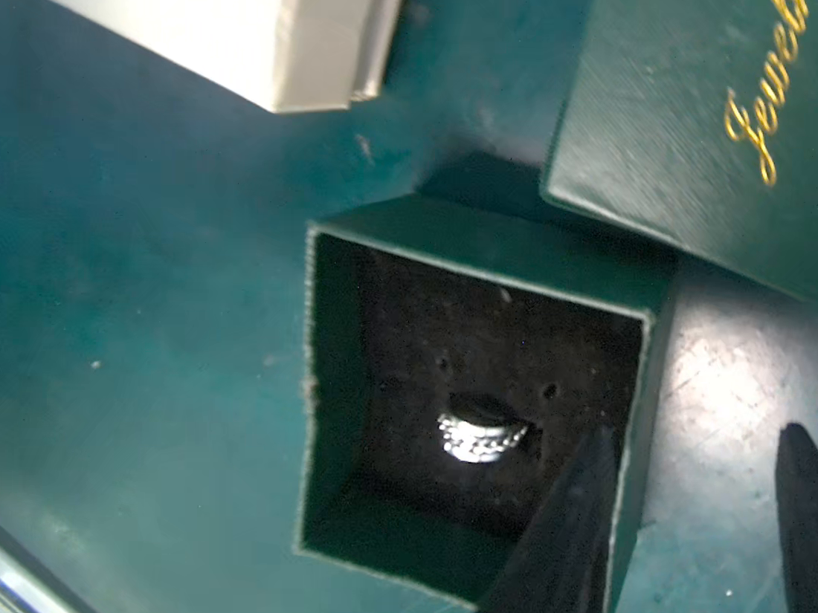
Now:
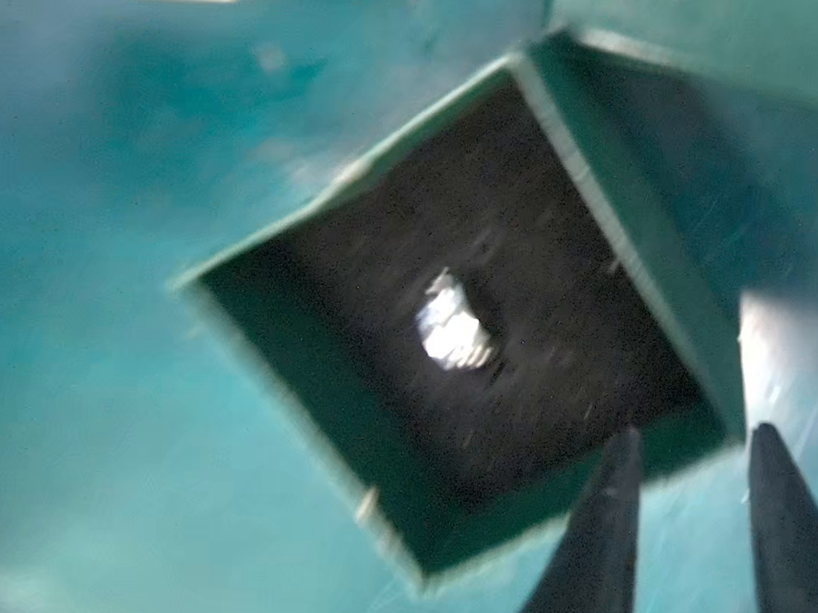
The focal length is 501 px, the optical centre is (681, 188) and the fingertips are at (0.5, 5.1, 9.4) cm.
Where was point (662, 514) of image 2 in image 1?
[646, 595]
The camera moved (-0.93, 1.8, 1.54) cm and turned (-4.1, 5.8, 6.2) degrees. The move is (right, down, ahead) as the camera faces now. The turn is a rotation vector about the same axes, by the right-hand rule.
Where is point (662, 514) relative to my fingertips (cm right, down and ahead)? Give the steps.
Match in image 1: (646, 595)
Lens distortion: small, but non-square pixels can throw off triangulation
Depth ≈ 14.0 cm
Right of the camera ≈ -0.6 cm
Down from the camera ≈ 8.5 cm
Offset = (right, down, depth) - fingertips = (-0.6, 8.5, 14.0) - (0.5, 5.1, 9.4) = (-1.1, 3.4, 4.6) cm
Between the fingers? no
